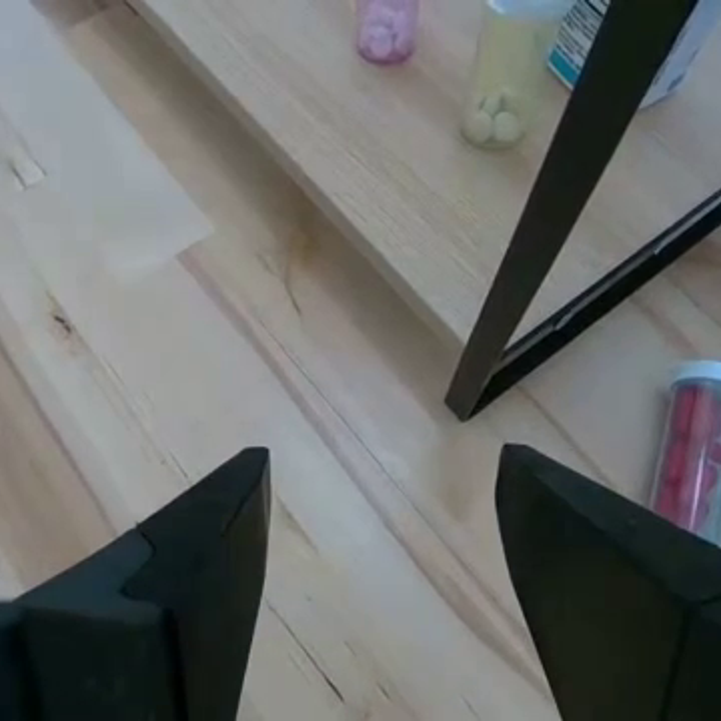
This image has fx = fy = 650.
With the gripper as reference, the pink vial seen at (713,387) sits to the right.
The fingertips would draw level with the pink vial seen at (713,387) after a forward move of 107 millimeters.
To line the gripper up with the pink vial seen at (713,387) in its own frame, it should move 122 millimeters to the right and 29 millimeters down.
